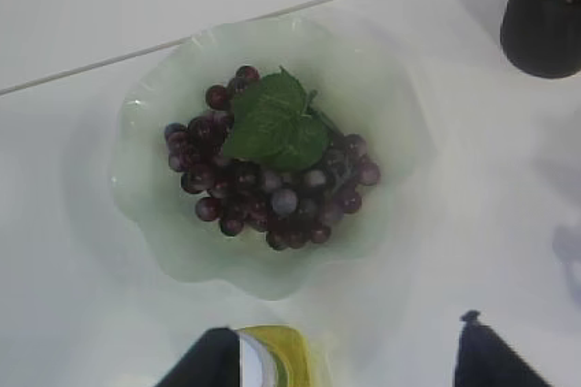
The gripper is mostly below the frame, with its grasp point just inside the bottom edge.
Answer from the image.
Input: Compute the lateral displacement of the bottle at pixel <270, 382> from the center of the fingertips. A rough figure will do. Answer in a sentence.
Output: It comes to 3 cm to the left.
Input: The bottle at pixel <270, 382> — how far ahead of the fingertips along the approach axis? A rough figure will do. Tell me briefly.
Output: Something like 15 cm.
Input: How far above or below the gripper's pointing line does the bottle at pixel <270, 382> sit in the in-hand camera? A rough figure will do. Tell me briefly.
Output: 11 cm down.
